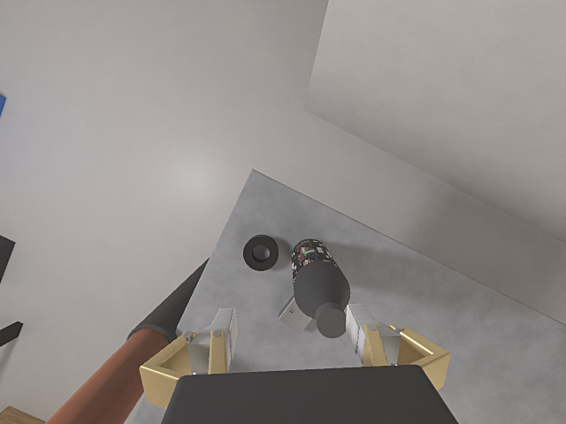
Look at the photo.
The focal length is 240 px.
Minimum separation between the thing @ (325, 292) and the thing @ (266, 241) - 2.4 centimetres
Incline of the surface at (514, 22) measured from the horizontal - 90°
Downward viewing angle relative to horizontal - 84°
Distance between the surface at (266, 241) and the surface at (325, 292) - 18.3 centimetres
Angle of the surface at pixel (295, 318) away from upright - 90°
